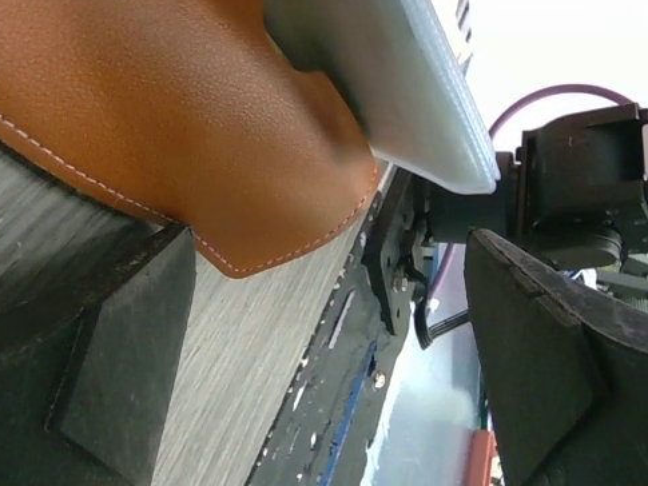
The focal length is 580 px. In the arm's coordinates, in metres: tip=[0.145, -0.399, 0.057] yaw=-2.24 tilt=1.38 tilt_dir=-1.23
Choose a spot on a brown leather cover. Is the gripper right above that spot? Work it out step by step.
Brown leather cover: at (84, 38)
Spot straight below the gripper: (299, 238)
Offset right in the image: about -0.059 m
Offset up in the image: about 0.037 m
Image right, in the arm's axes = (cos(yaw), sin(yaw)) = (cos(-2.24), sin(-2.24)) = (-0.620, -0.784)
Image up, in the arm's axes = (-sin(yaw), cos(yaw)) = (0.784, -0.620)
Move = offset right * image right + offset up * image up = -0.059 * (-0.620, -0.784) + 0.037 * (0.784, -0.620) = (0.066, 0.023) m
Goal = tip + move = (0.145, -0.399) + (0.066, 0.023) = (0.211, -0.376) m
Length of the move = sqrt(0.066^2 + 0.023^2) = 0.070 m
Lined up (within 0.02 m)? 0.070 >= 0.02, so no
